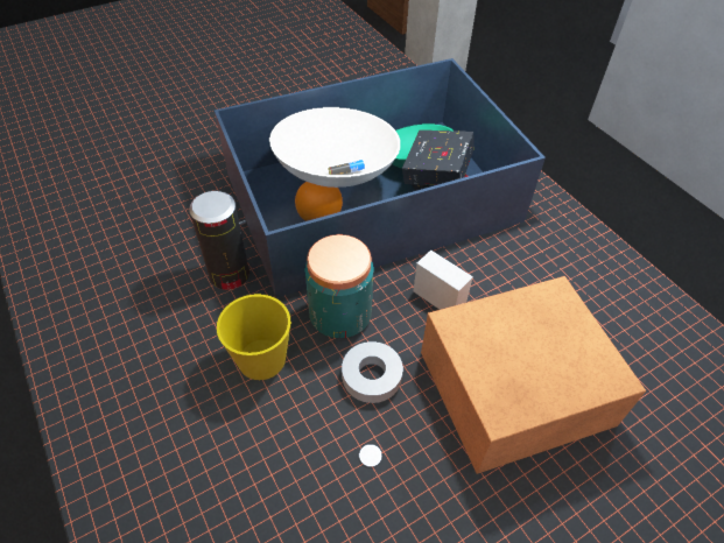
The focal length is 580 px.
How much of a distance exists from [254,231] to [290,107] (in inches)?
8.33

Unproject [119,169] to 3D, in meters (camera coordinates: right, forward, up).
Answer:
(-0.383, 0.920, 0.161)

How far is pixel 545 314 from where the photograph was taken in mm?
649

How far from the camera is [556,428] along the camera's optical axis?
588mm

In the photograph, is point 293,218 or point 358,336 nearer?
point 358,336

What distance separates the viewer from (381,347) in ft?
2.279

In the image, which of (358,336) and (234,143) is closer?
(358,336)

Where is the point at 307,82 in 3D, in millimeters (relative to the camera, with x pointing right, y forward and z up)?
(-102, 1082, 352)

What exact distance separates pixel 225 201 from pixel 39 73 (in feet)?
2.175

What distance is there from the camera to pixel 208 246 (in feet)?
2.302

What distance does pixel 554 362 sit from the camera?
0.609m

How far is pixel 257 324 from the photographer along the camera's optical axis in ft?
2.295

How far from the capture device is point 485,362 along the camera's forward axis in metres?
0.608

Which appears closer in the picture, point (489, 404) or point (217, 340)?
point (489, 404)

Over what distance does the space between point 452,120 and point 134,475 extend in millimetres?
703

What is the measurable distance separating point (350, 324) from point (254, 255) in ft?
0.637

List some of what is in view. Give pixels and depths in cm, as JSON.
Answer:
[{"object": "can", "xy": [220, 239], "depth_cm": 69.2}, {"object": "cup", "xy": [255, 333], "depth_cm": 70.9}, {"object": "box", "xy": [441, 282], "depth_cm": 71.6}, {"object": "battery", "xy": [346, 168], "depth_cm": 80.1}]

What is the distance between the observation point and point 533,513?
0.594 m
